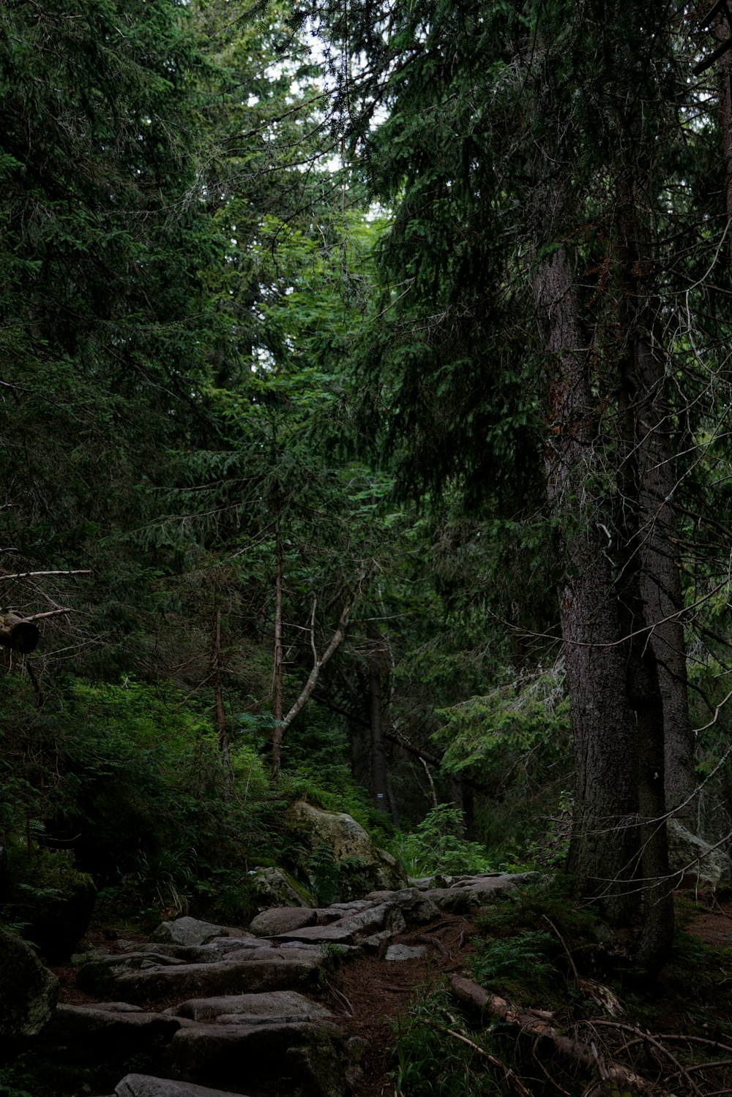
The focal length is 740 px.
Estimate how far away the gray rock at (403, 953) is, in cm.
585.2
